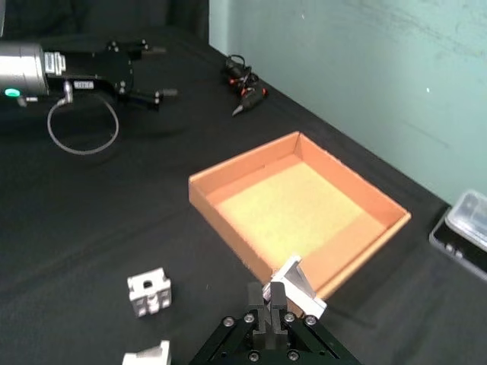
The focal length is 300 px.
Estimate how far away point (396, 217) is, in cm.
39.2
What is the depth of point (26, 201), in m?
0.355
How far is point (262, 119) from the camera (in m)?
0.557
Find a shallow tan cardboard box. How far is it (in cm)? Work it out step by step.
Position in the image: (283, 199)
Edge pixels: (245, 152), (356, 269)
Size in the image = sqrt((356 - 245)^2 + (269 - 152)^2) = 161 px
True size ≈ 20.3 cm
Depth = focal length * true size / size in the image = 300 * 20.3 / 161 = 37.8 cm
